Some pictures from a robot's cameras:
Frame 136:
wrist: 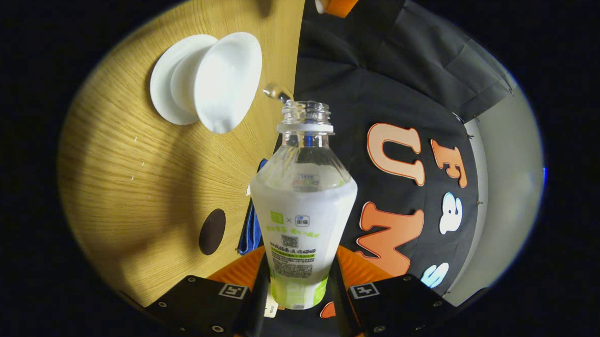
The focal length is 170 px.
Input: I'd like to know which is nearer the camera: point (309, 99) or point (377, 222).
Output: Point (377, 222).
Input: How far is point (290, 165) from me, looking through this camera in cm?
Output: 8.0 cm.
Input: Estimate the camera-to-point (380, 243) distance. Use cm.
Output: 48.0 cm.
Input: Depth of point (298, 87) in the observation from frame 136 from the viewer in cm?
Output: 63.3 cm.
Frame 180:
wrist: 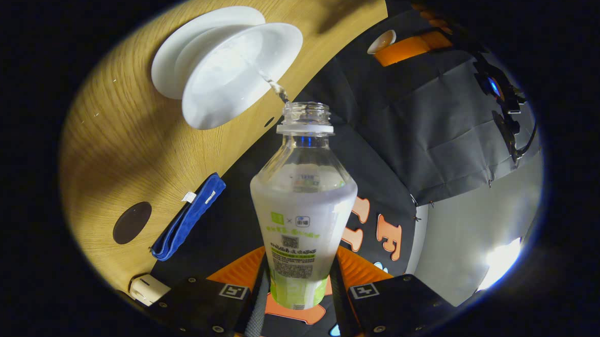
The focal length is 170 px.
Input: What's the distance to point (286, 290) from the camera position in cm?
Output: 10.0 cm.
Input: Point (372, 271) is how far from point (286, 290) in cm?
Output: 7.4 cm.
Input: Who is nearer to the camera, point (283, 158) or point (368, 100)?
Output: Point (283, 158).
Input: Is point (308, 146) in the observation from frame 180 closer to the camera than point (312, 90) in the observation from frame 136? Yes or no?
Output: Yes.
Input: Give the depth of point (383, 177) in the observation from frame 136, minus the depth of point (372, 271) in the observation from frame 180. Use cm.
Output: 49.4 cm.
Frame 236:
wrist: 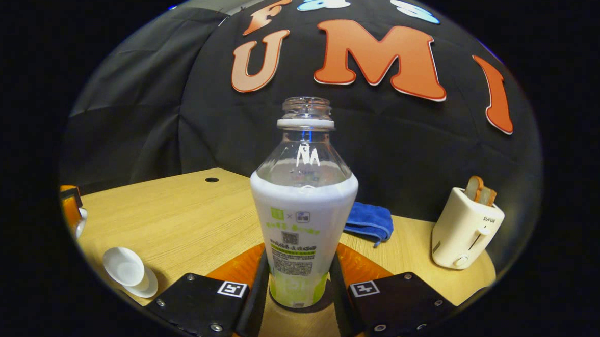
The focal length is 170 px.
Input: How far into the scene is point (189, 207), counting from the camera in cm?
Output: 36.3 cm.
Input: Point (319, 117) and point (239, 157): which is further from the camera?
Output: Point (239, 157).
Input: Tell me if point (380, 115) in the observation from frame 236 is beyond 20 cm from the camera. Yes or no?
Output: Yes.
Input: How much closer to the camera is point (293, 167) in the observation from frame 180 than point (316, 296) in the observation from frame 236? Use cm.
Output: 3.7 cm.
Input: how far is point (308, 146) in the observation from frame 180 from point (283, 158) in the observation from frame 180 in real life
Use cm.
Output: 1.4 cm.
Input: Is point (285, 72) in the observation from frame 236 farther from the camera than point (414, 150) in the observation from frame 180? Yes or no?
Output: No.
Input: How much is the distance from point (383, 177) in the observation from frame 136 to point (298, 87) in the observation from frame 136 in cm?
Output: 55.2 cm.
